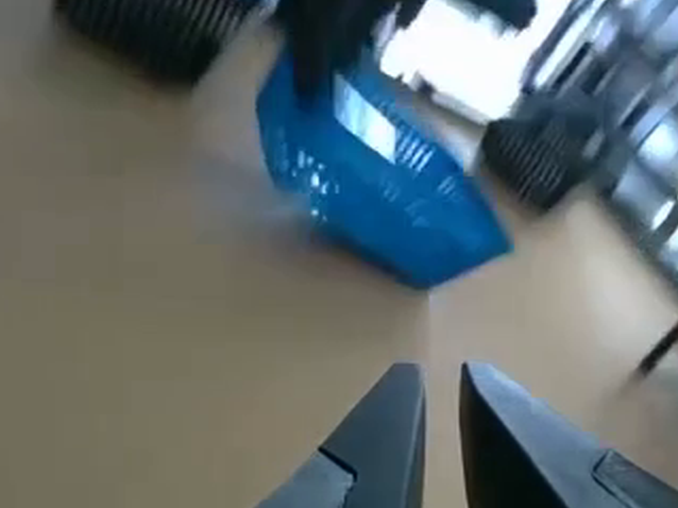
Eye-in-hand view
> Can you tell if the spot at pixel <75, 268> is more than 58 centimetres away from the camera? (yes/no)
no
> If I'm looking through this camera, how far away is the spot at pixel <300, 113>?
32.8 centimetres
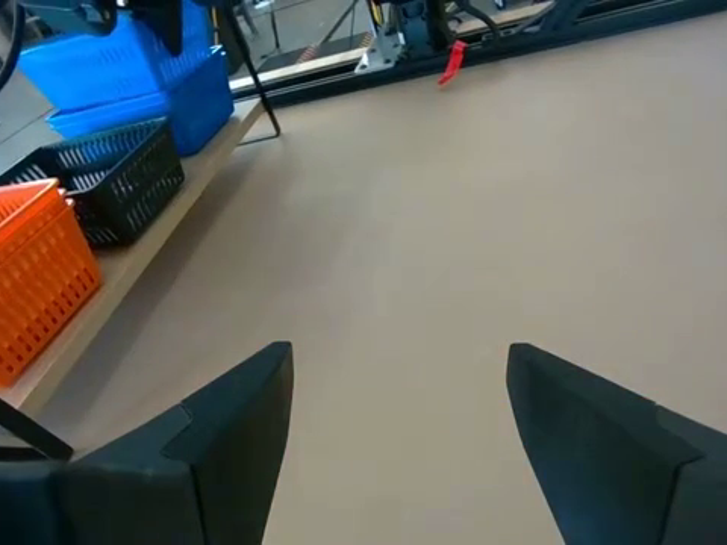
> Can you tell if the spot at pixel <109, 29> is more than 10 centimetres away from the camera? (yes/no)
yes
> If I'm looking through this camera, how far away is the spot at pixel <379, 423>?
24.0 centimetres
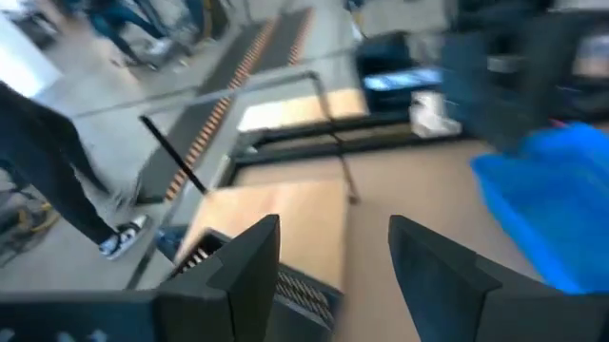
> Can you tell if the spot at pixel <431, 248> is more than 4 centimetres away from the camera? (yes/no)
yes
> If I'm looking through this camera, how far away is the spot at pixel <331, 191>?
34.2 centimetres
